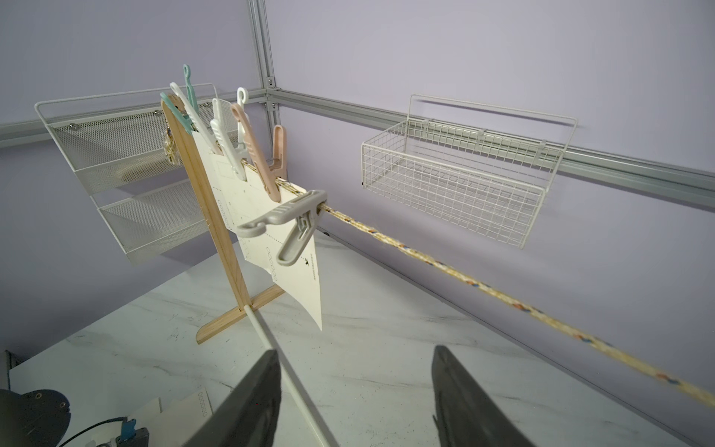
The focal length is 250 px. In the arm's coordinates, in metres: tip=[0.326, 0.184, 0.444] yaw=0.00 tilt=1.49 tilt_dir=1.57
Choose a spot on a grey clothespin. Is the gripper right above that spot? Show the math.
Grey clothespin: at (301, 210)
Where the gripper would land: below the picture
Offset right in the picture ≈ -0.033 m
Offset up in the picture ≈ 0.078 m
Picture right, in the arm's axes = (cos(yaw), sin(yaw)) = (cos(0.00), sin(0.00)) = (1.000, 0.000)
Picture up, in the arm's axes = (-sin(yaw), cos(yaw)) = (0.000, 1.000)
Move = offset right · picture right + offset up · picture up = -0.033 · (1.000, 0.000) + 0.078 · (0.000, 1.000) = (-0.033, 0.078) m
Goal = tip + move = (0.326, 0.184) + (-0.033, 0.078) = (0.293, 0.262) m
Length of the move = √((-0.033)² + 0.078²) = 0.085 m
Lined up (within 0.02 m)? 0.085 ≥ 0.02, so no
